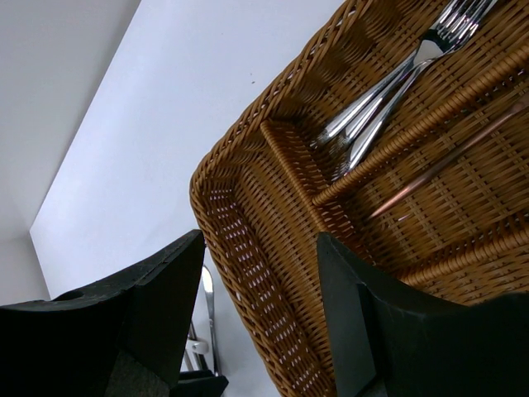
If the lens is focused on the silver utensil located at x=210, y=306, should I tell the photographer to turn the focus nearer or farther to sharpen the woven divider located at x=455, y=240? nearer
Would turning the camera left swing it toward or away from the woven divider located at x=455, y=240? away from
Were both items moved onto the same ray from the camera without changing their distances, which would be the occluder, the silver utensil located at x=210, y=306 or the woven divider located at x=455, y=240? the woven divider
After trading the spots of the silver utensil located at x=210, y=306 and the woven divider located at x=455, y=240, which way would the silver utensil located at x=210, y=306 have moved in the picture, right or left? right
